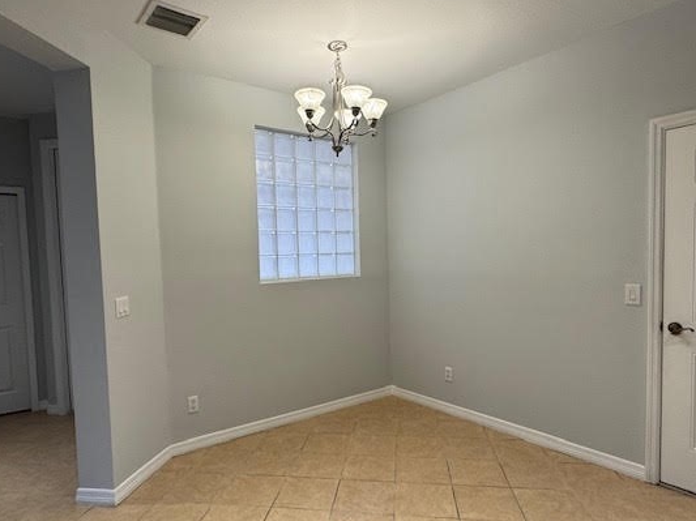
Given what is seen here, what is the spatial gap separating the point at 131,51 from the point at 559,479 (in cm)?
358

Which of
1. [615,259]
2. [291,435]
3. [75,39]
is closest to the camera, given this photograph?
[75,39]

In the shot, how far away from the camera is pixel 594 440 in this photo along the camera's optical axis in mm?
2868

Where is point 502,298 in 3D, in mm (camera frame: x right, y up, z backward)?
(1129, -282, -3400)

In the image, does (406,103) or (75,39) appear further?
(406,103)

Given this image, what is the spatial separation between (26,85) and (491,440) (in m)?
4.21

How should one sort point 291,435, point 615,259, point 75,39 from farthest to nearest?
point 291,435, point 615,259, point 75,39

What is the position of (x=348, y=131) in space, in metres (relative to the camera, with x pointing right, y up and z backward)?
(0.00, 0.74, -2.70)

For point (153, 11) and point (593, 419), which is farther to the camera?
point (593, 419)

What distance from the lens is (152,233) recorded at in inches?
116

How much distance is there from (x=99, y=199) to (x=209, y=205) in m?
0.87

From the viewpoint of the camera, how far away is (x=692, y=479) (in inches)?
97.3

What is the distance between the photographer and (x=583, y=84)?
9.49 ft

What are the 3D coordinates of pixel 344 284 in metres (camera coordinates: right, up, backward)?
(-0.04, -0.21, -4.03)

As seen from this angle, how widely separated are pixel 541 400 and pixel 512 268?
3.06 ft

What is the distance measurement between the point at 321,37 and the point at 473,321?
89.7 inches

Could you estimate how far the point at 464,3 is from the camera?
2390mm

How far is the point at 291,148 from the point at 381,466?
2.52 metres

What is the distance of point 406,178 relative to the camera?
411cm

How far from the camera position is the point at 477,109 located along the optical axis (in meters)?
3.52

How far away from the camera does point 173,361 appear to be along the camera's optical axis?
3.10 m

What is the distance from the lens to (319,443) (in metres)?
3.28

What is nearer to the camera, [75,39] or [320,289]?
[75,39]
